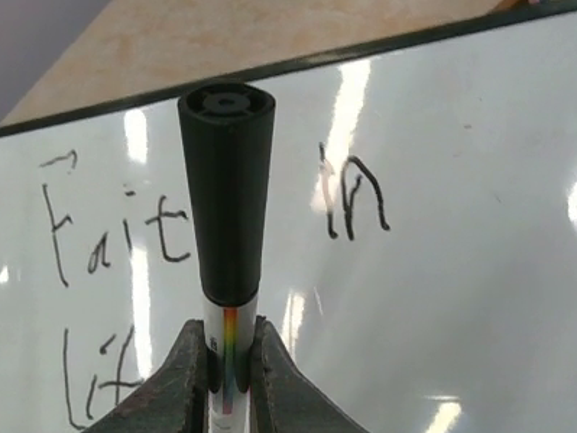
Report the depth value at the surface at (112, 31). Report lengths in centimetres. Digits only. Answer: 70
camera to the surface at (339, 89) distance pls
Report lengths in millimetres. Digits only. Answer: 230
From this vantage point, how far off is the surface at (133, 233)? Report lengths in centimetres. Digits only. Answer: 26
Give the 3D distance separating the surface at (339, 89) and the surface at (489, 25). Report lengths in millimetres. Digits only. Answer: 58
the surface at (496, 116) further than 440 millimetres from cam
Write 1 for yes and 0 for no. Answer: 0
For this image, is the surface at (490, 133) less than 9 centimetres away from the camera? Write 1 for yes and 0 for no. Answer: 0
